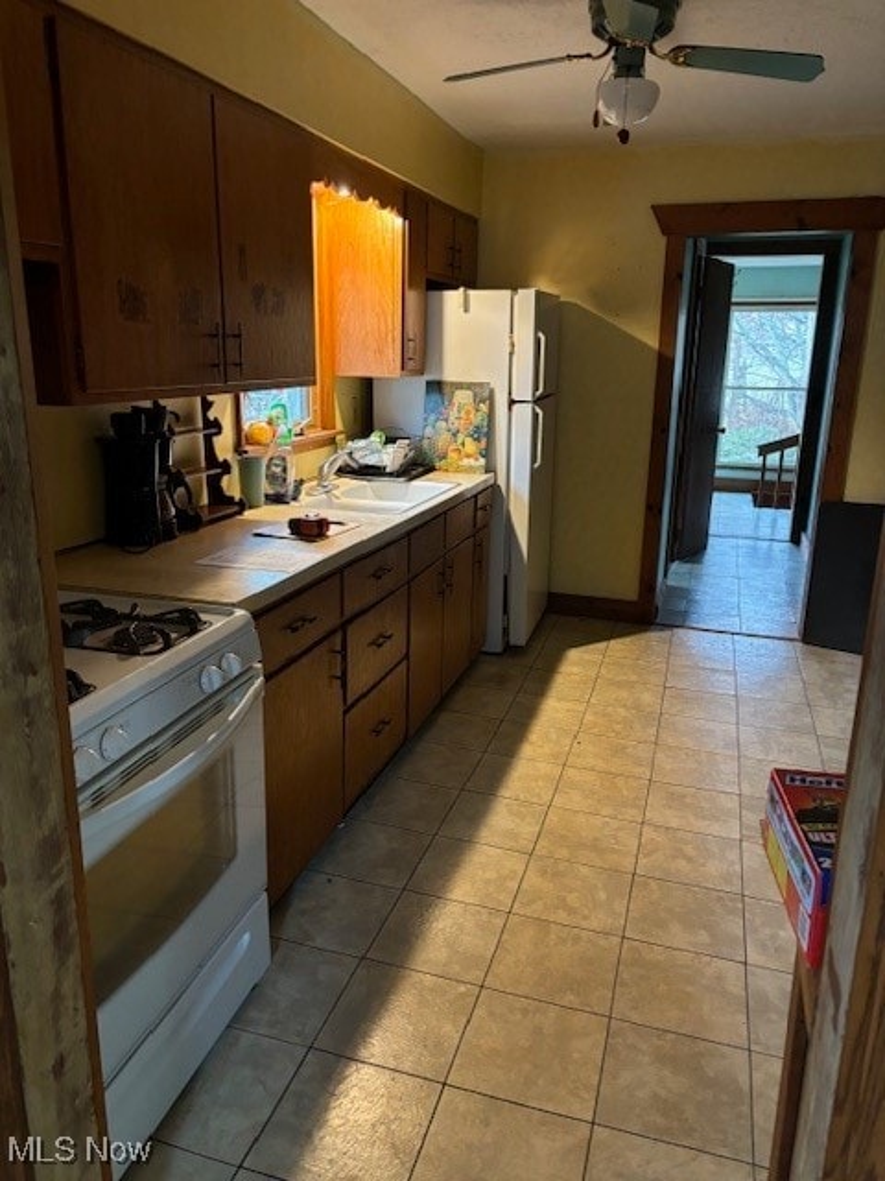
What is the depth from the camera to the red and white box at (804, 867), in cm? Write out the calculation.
Edge pixels: (835, 773), (810, 966)
Physical span across the view ≈ 23.7 cm
Apparent span = √((835 - 810)² + (966 - 773)²) = 195 px
Focal length ≈ 860 px
Depth = focal length · physical span / apparent span = 860 · 23.7 / 195 = 104.5 cm
